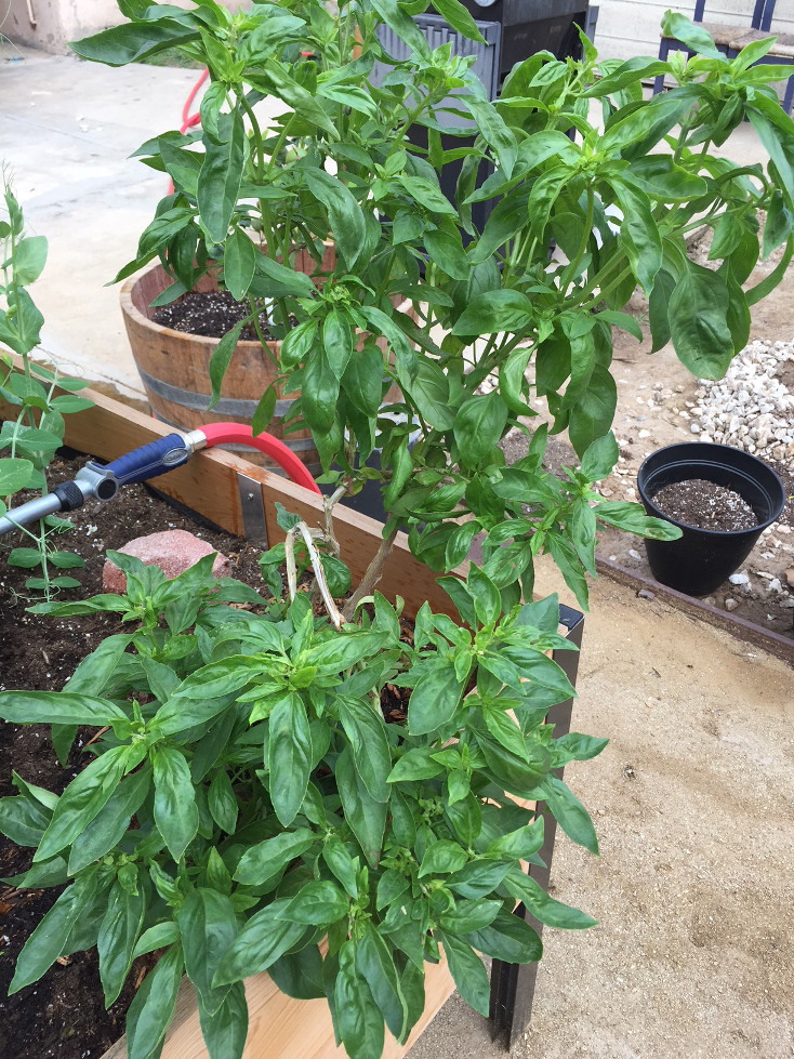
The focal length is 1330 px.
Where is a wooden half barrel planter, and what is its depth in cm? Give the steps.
Position in the image: (190, 367)
Edge pixels: (121, 310), (396, 399)
Size in pixels = √((396 - 121)² + (399 - 310)²) = 289 px
Physical size ≈ 48.5 cm
Depth = focal length · physical size / size in pixels = 1330 · 48.5 / 289 = 223.2 cm
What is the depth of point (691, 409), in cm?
345.7
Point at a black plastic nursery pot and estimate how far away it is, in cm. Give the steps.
Position in the image: (700, 544)
Edge pixels: (684, 592), (727, 445)
Size in pixels = √((727 - 684)² + (592 - 445)²) = 153 px
Physical size ≈ 32.2 cm
Depth = focal length · physical size / size in pixels = 1330 · 32.2 / 153 = 279.9 cm
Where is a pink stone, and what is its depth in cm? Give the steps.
Position in the image: (164, 557)
Edge pixels: (104, 567), (220, 552)
Size in pixels = √((220 - 104)² + (567 - 552)²) = 117 px
Physical size ≈ 16.1 cm
Depth = focal length · physical size / size in pixels = 1330 · 16.1 / 117 = 183.0 cm
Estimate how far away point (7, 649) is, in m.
1.738
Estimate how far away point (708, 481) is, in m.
2.909
